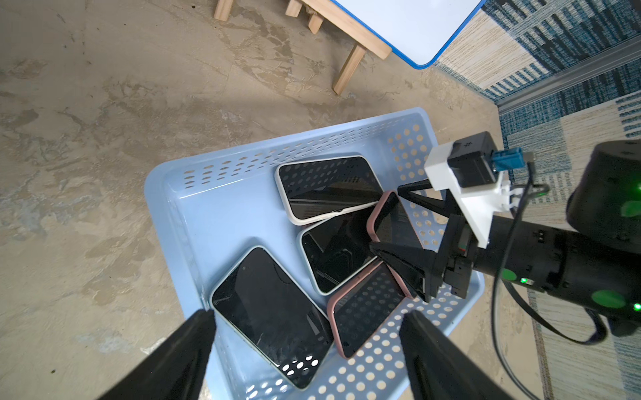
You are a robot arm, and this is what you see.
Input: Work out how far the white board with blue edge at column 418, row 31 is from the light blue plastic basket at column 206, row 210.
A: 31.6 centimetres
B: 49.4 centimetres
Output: A
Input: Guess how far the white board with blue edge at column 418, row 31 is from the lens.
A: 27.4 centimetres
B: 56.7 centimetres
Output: A
